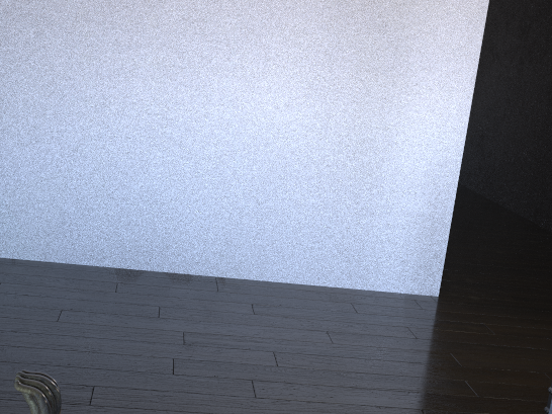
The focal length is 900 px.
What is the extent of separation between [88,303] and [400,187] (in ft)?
5.16

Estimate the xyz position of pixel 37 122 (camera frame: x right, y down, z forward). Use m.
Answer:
(-1.06, -0.37, 4.01)

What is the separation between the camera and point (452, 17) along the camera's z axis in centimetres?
413

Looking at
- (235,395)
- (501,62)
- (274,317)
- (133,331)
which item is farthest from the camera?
(501,62)

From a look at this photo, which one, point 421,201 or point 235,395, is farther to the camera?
point 421,201

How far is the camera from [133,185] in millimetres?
4112

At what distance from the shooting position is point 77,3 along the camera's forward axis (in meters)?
3.94

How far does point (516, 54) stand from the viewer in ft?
25.5

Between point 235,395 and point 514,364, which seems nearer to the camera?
point 235,395

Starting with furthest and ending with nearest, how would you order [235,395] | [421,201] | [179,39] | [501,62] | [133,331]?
[501,62] → [421,201] → [179,39] → [133,331] → [235,395]

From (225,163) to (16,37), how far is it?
1057mm

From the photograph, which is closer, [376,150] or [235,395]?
[235,395]

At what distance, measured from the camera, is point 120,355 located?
304 cm

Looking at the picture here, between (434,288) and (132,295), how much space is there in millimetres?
1499

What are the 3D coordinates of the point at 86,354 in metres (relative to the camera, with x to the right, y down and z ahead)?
(-0.64, 0.50, 3.01)

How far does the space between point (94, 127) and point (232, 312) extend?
42.1 inches

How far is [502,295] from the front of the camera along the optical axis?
15.0 ft

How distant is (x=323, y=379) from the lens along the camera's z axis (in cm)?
306

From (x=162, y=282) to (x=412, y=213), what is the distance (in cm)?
123

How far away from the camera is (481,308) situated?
14.0 ft

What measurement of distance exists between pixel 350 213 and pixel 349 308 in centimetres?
50

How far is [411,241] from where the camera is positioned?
14.1ft

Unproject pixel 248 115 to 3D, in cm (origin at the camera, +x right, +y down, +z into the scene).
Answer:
(-13, -41, 411)
